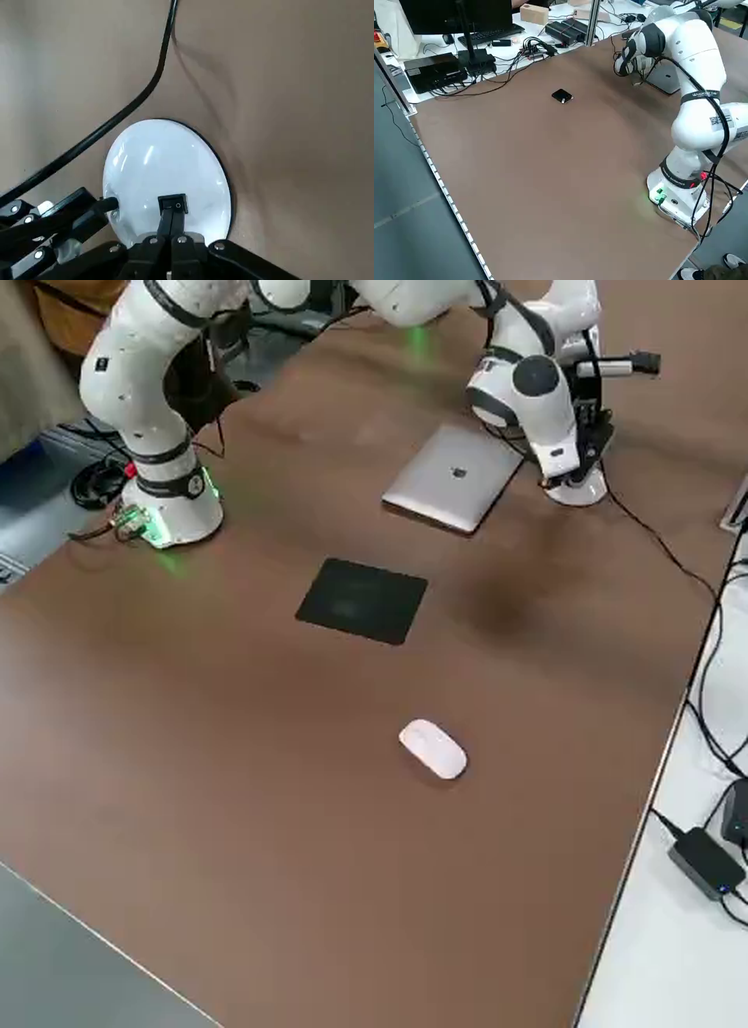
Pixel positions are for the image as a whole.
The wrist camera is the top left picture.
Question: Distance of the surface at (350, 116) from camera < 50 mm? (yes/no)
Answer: No.

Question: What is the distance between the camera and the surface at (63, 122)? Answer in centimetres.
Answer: I'd say 29.1 cm.

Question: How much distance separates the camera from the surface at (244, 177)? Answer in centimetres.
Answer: About 16.8 cm.

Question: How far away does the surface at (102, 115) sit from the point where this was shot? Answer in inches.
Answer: Looks like 9.8 in.

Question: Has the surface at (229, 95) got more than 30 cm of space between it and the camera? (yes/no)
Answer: No.

